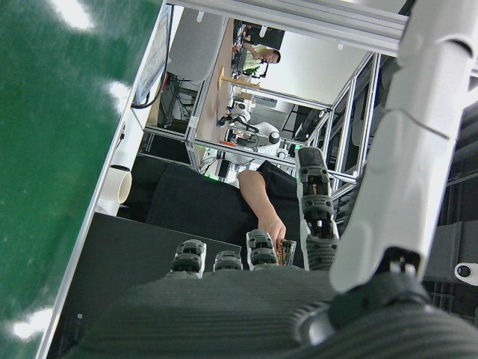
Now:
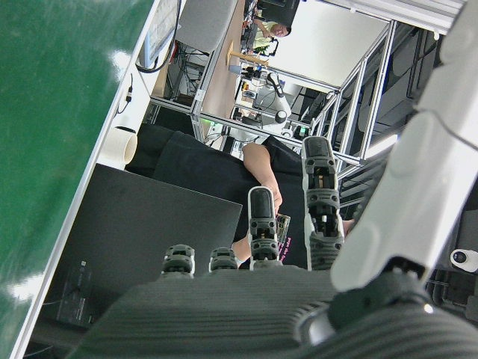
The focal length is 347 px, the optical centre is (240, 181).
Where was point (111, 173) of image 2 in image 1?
[107, 222]
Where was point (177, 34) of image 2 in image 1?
[168, 68]
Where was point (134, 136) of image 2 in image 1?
[127, 175]
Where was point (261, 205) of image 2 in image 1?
hidden
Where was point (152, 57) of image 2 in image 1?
[144, 93]
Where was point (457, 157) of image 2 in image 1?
moved
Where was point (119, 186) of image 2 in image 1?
[113, 234]
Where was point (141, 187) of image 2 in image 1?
[136, 233]
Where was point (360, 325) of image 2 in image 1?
on the gripper
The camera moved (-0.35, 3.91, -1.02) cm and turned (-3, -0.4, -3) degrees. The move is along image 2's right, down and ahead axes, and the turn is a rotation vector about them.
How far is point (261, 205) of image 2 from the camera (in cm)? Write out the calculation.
In image 1: hidden, so can't triangulate
Depth ≈ 24.5 cm
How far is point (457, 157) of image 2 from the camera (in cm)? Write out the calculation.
In image 1: it moved, so can't triangulate
Depth ≈ 7.9 cm
